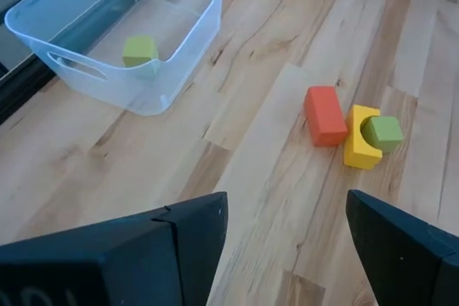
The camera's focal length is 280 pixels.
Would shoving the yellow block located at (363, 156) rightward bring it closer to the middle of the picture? No.
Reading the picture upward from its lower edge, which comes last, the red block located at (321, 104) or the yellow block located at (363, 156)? The red block.
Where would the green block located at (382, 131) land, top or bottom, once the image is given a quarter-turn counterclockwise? Top.
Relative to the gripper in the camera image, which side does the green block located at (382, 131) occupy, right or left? Right.
